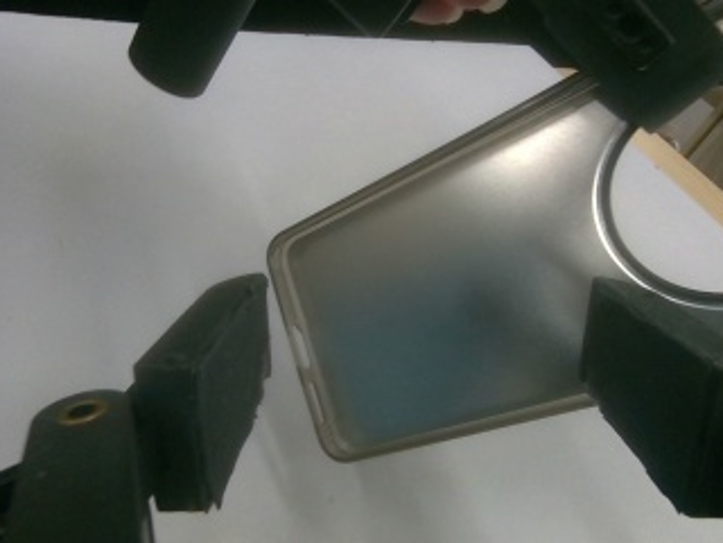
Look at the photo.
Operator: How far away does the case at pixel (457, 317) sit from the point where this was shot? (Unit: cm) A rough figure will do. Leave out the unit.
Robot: 14
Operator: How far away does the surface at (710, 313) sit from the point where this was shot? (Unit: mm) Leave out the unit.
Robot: 98
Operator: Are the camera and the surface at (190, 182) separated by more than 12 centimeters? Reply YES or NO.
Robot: YES.
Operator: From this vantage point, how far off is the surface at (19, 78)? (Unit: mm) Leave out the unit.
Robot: 290
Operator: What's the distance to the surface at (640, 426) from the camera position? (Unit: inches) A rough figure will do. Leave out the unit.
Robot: 3
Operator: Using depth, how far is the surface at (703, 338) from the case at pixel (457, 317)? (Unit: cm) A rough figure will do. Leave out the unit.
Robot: 7
